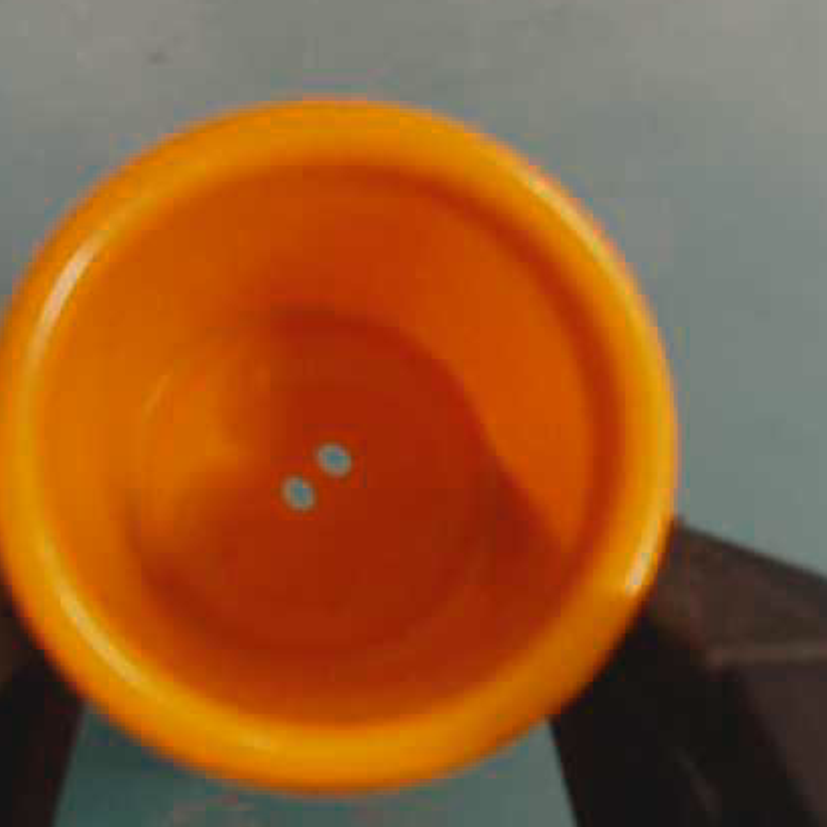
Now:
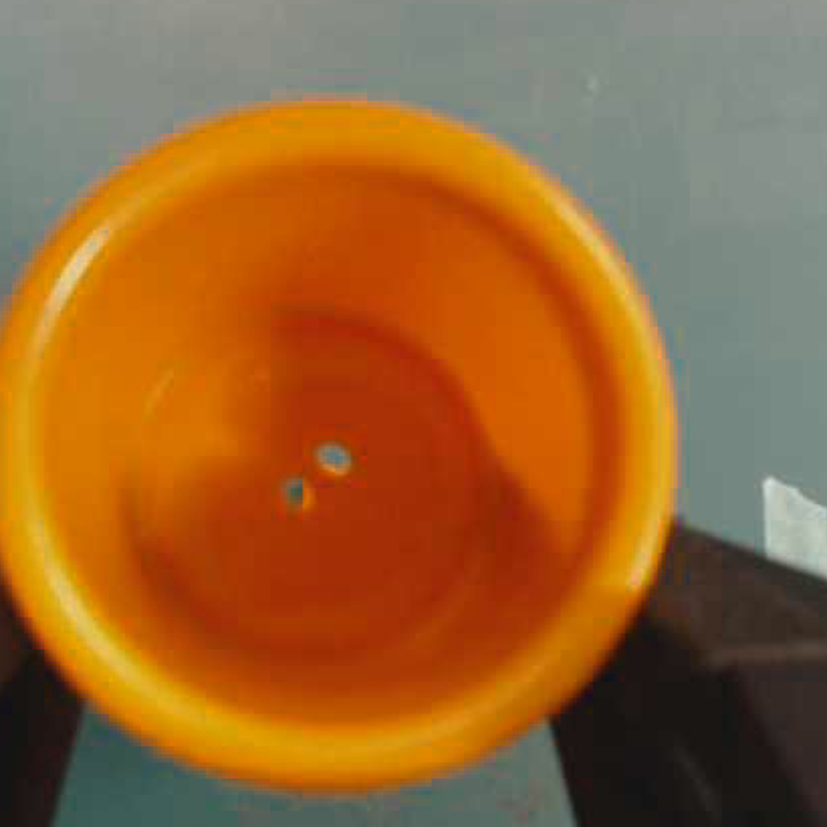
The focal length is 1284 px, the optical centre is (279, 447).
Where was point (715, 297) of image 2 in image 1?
hidden
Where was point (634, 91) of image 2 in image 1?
hidden
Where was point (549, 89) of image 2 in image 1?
hidden
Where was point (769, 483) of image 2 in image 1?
hidden
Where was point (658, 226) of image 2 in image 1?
hidden
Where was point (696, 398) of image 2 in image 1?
hidden
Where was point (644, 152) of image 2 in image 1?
hidden
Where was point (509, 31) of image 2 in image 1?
hidden
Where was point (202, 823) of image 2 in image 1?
out of view
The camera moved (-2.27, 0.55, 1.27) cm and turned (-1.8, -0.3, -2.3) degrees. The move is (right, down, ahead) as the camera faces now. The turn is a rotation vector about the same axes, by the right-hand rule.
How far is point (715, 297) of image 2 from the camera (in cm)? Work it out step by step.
In image 1: hidden, so can't triangulate
Estimated depth: about 24.2 cm
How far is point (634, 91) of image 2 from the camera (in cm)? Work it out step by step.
In image 1: hidden, so can't triangulate
Estimated depth: about 24.8 cm
